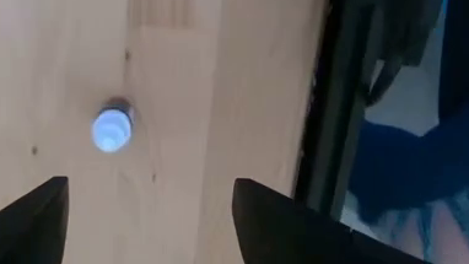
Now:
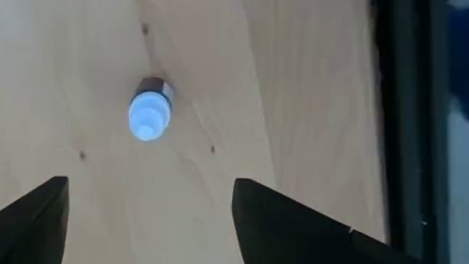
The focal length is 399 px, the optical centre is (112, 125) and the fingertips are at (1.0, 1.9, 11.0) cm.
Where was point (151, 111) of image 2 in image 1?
[116, 127]
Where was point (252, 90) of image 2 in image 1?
[200, 134]
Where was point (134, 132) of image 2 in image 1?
[96, 141]
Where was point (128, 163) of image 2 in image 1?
[75, 169]
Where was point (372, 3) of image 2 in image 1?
[312, 92]
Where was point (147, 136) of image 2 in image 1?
[109, 148]
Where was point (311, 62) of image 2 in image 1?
[253, 124]
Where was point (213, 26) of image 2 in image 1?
[184, 70]
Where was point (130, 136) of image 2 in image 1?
[89, 145]
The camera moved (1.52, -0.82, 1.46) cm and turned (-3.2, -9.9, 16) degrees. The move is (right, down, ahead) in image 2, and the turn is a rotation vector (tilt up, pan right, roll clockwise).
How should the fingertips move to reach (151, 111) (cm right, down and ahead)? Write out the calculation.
Match in image 1: (116, 127)
Lens distortion: small
With the camera's turn undone = (116, 127) rotated by (3.2, 9.9, -16) degrees = (182, 94)
Shift in x = 182 - 151 = 31 px
Pixels from centre = 182 - 112 = 70 px
Depth = (focal length · move right - pixels from centre · move ahead) / shift = (399 · 1.52 - 70 · 1.46) / 31 = (606.48 - 102.2) / 31 = 504.28 / 31 = 16.3 cm
Right of the camera = (x - centre x) · depth / focal length = (151 - 112) · 16.3 / 399 = 1.6 cm
Down from the camera = (y - centre y) · depth / focal length = (111 - 125) · 16.3 / 399 = -0.6 cm
From the fingertips = (right, down, depth) - fingertips = (1.6, -0.6, 16.3) - (1.0, 1.9, 11.0) = (0.6, -2.5, 5.3) cm
Between the fingers? no
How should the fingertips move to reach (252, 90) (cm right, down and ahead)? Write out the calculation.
Match in image 1: (200, 134)
Lens distortion: small
With the camera's turn undone = (200, 134) rotated by (3.2, 9.9, -16) degrees = (271, 76)
Shift in x = 271 - 252 = 19 px
Pixels from centre = 271 - 112 = 159 px
Depth = (focal length · move right - pixels from centre · move ahead) / shift = (399 · 1.52 - 159 · 1.46) / 19 = (606.48 - 232.14) / 19 = 374.34 / 19 = 19.7 cm
Right of the camera = (x - centre x) · depth / focal length = (252 - 112) · 19.7 / 399 = 6.9 cm
Down from the camera = (y - centre y) · depth / focal length = (90 - 125) · 19.7 / 399 = -1.7 cm
From the fingertips = (right, down, depth) - fingertips = (6.9, -1.7, 19.7) - (1.0, 1.9, 11.0) = (5.9, -3.6, 8.7) cm
Between the fingers? no
